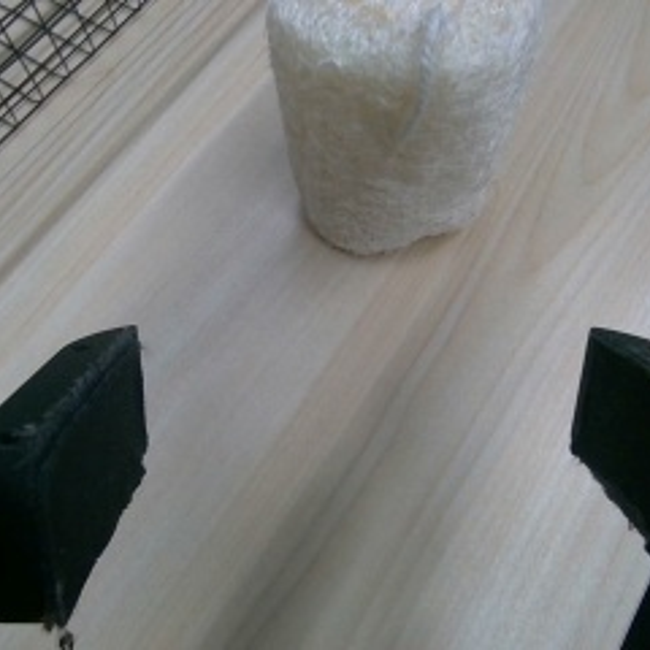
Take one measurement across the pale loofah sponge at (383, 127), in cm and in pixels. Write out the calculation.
True size ≈ 5.5 cm
Edge pixels: (285, 127), (510, 127)
Size in the image = 510 - 285 = 225 px
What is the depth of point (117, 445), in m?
0.087
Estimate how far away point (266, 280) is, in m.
0.190
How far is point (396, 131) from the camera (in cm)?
13.0
